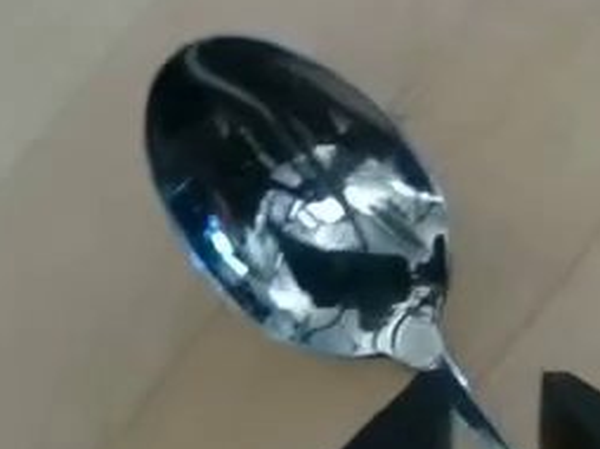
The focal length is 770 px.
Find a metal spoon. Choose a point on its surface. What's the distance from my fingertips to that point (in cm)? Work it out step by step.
Where the fingertips would meet: pixel (470, 403), depth ≈ 11.0 cm
Metal spoon: pixel (298, 225), depth ≈ 10.6 cm
Forward = object depth − fingertip depth = 10.6 − 11.0 = -0.4 cm
Right of the fingertips ≈ -2.4 cm
Down from the fingertips ≈ -2.5 cm
Total distance = √(forward² + right² + down²) = √((-0.4)² + (-2.4)² + (-2.5)²) = 3.5 cm
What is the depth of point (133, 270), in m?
0.121
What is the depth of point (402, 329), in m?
0.110
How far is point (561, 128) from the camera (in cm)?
12.9
